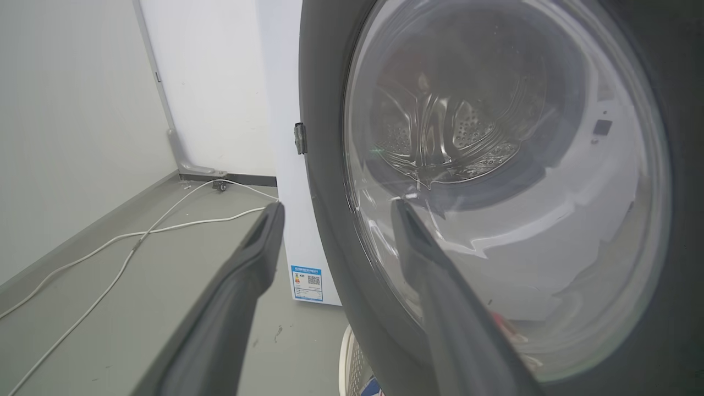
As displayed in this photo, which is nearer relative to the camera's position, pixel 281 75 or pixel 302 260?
pixel 281 75

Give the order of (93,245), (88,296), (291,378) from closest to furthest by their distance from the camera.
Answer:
1. (291,378)
2. (88,296)
3. (93,245)

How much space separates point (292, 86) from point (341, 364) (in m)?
0.416

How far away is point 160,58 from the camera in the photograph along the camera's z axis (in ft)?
3.255

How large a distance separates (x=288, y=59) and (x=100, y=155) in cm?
85.1

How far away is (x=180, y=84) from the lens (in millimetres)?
1033

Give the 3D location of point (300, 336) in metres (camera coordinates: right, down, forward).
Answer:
(-0.112, 0.330, 0.605)

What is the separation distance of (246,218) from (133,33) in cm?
75.9

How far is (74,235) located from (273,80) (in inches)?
34.03

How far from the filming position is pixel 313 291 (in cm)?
62.7

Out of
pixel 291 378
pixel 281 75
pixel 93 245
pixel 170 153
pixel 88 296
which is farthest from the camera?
pixel 170 153

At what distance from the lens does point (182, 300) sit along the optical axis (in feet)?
2.287

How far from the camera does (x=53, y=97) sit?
2.228ft

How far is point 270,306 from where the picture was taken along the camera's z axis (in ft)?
2.221

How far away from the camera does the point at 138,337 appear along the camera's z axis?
605 mm

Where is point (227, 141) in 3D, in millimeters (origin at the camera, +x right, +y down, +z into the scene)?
(-514, -209, 1131)

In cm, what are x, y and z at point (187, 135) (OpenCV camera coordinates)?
(-69.1, -24.0, 114.0)

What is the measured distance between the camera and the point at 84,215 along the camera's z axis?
80.2cm

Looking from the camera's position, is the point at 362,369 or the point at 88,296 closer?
the point at 362,369

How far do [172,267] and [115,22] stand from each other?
2.675 ft

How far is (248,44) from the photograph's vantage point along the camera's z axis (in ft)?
3.034

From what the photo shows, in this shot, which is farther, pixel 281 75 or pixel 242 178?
pixel 242 178

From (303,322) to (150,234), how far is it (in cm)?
67.8
